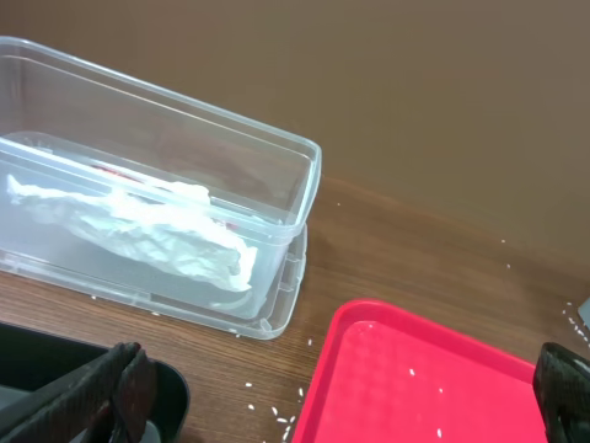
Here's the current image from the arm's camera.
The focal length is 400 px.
**Question:** What forward distance along the tool axis separates the fingertips from the black tray at pixel (9,358)? Answer in metres.
**Answer:** 0.086

**Question:** Sideways distance, fingertips to the black tray at pixel (9,358)? Answer in metres. Use signs: + is right.
**Answer:** -0.179

